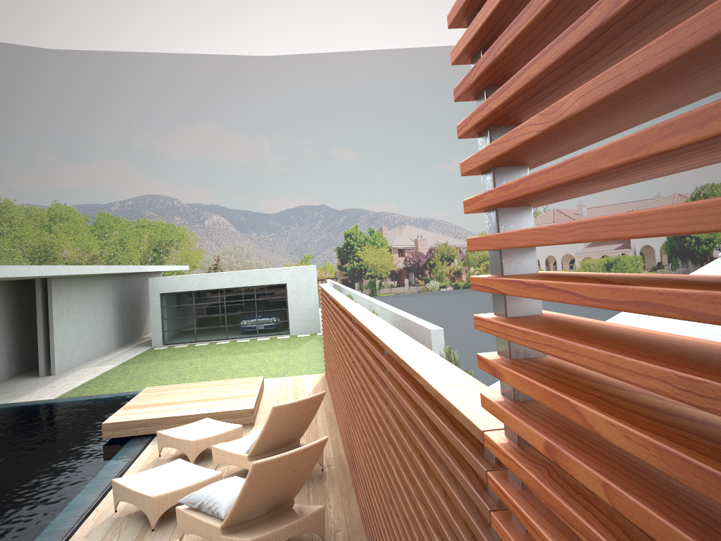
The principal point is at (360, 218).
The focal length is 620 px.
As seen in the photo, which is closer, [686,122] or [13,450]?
[686,122]

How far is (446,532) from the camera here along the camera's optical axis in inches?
72.8

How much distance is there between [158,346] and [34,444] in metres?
17.1

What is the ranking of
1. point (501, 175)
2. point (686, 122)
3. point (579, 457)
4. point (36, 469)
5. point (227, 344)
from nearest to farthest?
point (686, 122) → point (579, 457) → point (501, 175) → point (36, 469) → point (227, 344)

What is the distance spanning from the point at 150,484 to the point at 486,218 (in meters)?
5.36

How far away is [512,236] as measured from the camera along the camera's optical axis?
1.10 metres

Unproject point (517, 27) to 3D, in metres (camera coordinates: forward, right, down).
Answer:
(1.01, 0.25, -0.31)

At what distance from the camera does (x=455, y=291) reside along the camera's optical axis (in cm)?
5382

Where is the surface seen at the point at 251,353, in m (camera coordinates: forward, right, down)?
(20.79, -3.63, 4.51)

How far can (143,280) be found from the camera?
30558 mm

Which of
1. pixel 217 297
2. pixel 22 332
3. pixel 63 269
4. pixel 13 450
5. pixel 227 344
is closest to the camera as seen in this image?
pixel 13 450

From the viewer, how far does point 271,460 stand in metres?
4.32

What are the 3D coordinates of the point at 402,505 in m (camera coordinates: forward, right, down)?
(2.73, 0.18, 1.26)

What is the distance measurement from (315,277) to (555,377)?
25.0m

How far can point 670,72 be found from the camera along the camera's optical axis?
657mm

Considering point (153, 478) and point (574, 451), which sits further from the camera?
point (153, 478)

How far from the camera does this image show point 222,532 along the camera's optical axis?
4524mm

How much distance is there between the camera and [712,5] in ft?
1.81

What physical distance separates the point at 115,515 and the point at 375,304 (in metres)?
9.60

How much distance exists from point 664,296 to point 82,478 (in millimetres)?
7552

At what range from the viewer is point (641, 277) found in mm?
872

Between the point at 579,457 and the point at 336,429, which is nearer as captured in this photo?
the point at 579,457

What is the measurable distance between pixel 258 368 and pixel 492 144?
17.0 m
